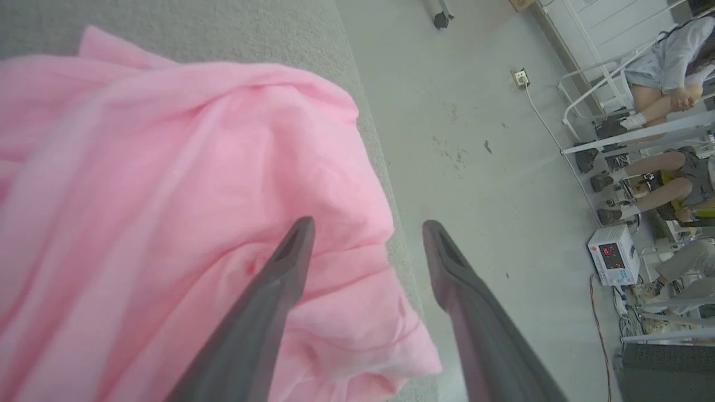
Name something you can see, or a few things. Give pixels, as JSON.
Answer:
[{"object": "garment", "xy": [168, 168]}]

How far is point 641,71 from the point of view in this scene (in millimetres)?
1385
